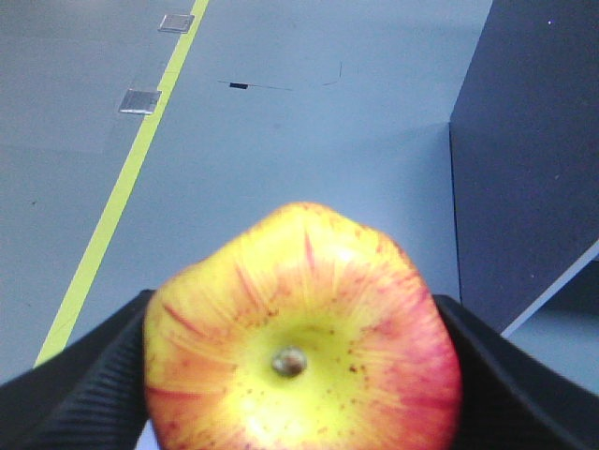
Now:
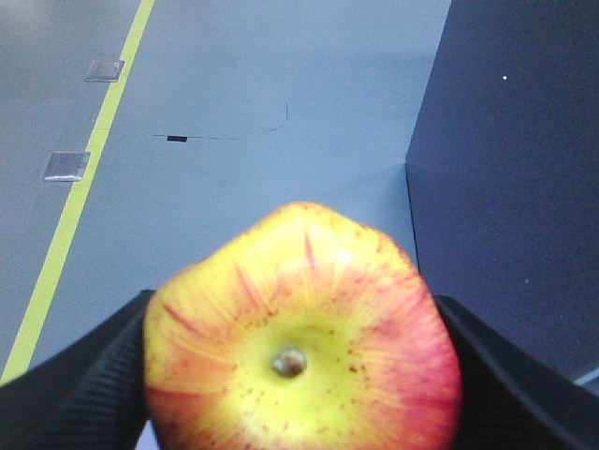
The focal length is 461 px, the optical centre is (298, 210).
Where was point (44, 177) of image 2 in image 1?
[120, 109]
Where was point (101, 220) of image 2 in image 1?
[168, 149]
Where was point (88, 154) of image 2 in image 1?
[159, 93]
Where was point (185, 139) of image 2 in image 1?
[246, 86]
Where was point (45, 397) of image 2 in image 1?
on the gripper
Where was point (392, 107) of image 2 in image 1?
[441, 72]
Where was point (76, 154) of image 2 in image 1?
[148, 92]
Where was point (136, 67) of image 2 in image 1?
[204, 22]
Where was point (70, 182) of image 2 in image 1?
[142, 115]
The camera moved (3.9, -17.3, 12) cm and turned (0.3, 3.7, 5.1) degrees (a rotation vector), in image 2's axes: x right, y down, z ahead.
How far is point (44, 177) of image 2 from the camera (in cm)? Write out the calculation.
In image 1: (120, 109)
Lens distortion: small
Corrected for the turn = (120, 109) rotated by (-0.3, -3.7, -5.1) degrees = (77, 127)
Shift in y = 127 - 177 = -50 px
Pixels from centre = 127 - 210 = -83 px
Depth = (focal length · move down - pixels from centre · move ahead) / shift = (461 · (-17.3) - (-83) · 12) / (-50) = (-7975.3 - (-996)) / (-50) = -6979.3 / (-50) = 139.6 cm
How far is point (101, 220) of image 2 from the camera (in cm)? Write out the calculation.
In image 1: (168, 149)
Lens distortion: small
Corrected for the turn = (168, 149) rotated by (-0.3, -3.7, -5.1) degrees = (130, 164)
Shift in y = 164 - 220 = -56 px
Pixels from centre = 164 - 210 = -46 px
Depth = (focal length · move down - pixels from centre · move ahead) / shift = (461 · (-17.3) - (-46) · 12) / (-56) = (-7975.3 - (-552)) / (-56) = -7423.3 / (-56) = 132.6 cm
